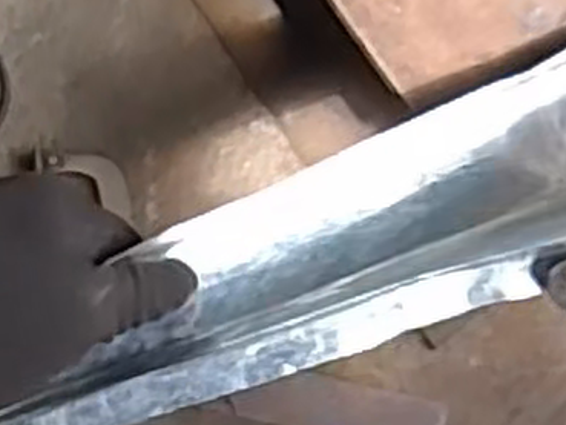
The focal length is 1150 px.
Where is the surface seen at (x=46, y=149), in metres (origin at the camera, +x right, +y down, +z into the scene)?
(-0.157, -0.042, 0.757)

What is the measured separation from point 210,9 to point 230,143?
9.6 centimetres

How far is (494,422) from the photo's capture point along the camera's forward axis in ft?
2.424

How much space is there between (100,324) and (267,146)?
1.210ft

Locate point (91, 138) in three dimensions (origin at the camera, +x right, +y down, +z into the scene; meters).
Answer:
(-0.130, -0.050, 0.775)

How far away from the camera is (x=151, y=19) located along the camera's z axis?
0.800 metres

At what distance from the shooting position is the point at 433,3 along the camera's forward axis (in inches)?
20.89

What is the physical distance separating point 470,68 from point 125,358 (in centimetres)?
20.1

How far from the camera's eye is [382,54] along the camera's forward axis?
0.525m

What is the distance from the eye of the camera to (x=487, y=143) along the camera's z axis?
20.38 inches

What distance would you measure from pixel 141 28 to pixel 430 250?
1.202ft

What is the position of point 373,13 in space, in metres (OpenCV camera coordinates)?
(0.041, -0.090, 0.530)

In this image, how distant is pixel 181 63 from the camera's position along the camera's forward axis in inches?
31.19

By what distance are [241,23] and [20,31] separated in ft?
0.500

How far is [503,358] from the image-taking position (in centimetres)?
74.7

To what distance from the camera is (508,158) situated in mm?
513

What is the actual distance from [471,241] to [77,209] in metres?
0.173

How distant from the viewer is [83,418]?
45.1 cm
